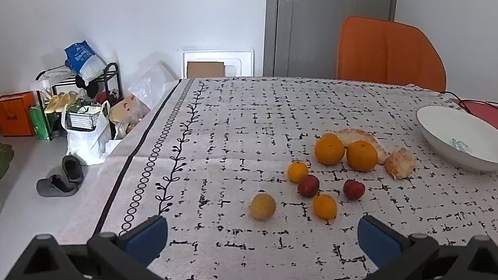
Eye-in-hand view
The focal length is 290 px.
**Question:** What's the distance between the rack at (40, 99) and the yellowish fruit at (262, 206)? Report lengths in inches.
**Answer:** Approximately 83.6 in.

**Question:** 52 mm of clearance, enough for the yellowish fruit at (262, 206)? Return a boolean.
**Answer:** true

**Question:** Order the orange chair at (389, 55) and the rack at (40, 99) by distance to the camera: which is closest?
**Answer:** It's the orange chair.

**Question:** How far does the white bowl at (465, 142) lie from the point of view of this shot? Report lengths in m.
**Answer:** Close to 0.443 m.

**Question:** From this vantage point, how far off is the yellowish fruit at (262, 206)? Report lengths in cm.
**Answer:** About 27.7 cm from the camera.

